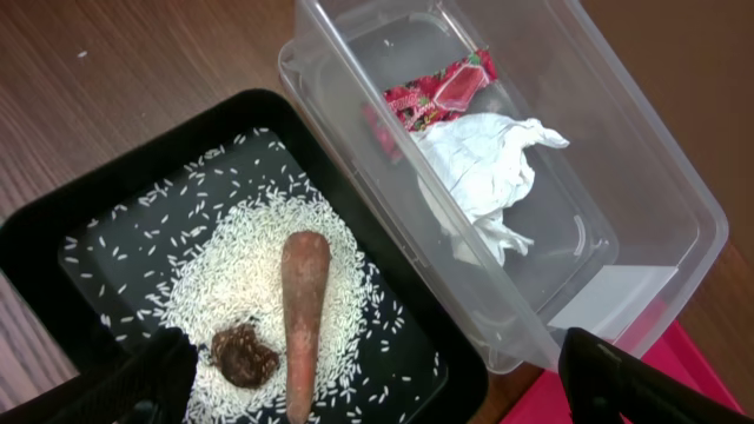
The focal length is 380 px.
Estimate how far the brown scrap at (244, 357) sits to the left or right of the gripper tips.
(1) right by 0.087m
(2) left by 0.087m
2
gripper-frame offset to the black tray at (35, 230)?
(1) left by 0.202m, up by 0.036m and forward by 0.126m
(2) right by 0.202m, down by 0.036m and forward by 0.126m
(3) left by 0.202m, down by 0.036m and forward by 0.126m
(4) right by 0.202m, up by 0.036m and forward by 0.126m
3
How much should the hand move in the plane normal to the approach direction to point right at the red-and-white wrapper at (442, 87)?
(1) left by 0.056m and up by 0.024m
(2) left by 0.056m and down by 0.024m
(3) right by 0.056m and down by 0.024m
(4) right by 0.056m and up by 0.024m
4
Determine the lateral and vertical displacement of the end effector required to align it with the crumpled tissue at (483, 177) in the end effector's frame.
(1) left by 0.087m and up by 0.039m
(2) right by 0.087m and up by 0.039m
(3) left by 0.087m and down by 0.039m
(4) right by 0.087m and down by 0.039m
4
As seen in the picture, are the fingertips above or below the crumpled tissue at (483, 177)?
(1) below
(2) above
1
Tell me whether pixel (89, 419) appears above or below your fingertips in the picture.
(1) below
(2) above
1
